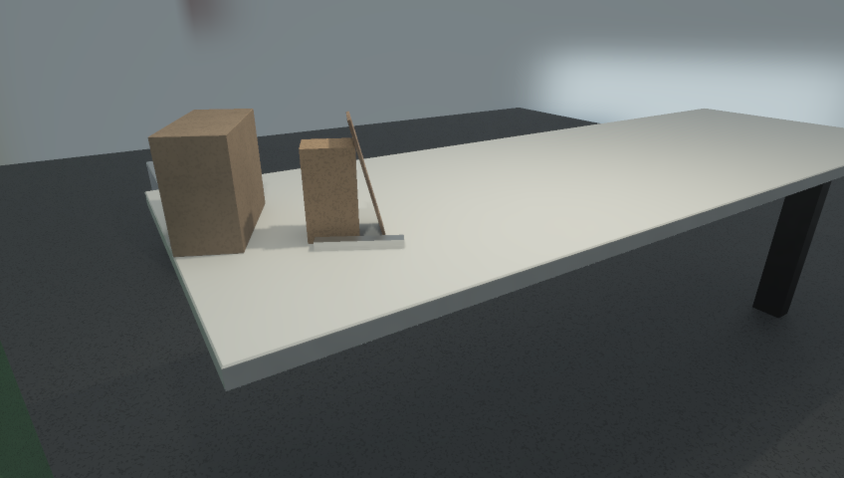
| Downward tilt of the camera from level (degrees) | 23 |
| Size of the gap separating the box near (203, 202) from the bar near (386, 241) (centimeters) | 9.6 |
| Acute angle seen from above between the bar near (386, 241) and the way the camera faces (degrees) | 86 |
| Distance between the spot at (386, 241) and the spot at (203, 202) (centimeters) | 24.8 |
